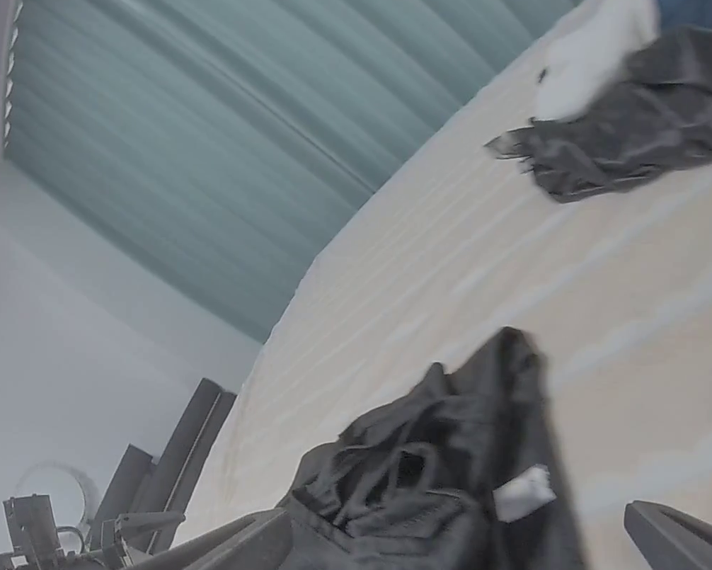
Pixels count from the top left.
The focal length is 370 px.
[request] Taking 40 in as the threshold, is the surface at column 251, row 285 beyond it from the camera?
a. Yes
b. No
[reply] a
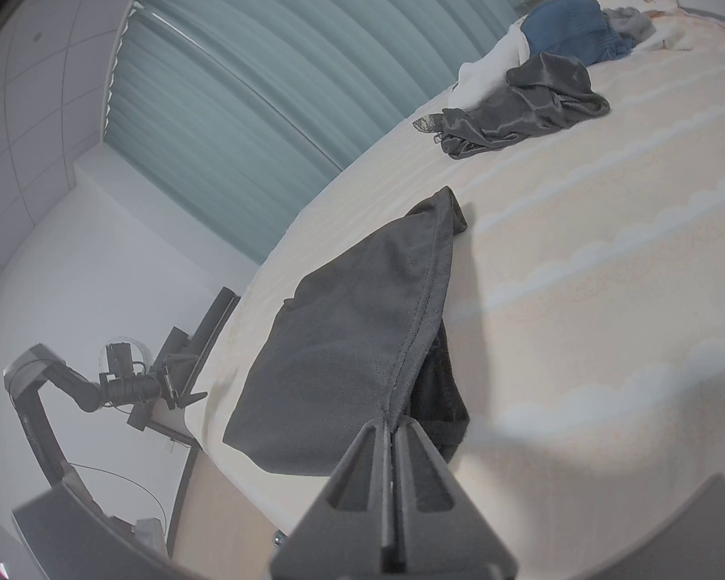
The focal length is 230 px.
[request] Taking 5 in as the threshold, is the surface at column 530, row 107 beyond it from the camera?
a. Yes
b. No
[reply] a
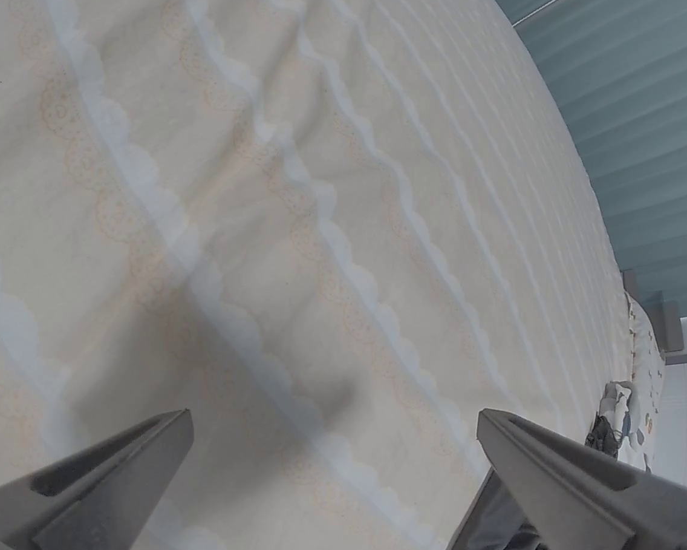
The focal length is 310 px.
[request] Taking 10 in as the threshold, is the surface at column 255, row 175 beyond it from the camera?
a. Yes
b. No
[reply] b
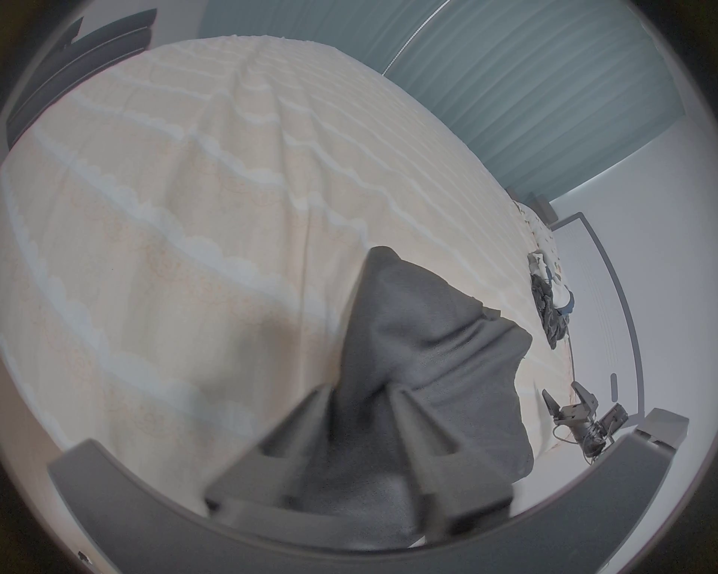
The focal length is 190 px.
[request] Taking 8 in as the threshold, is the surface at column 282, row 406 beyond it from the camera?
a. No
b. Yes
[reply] a
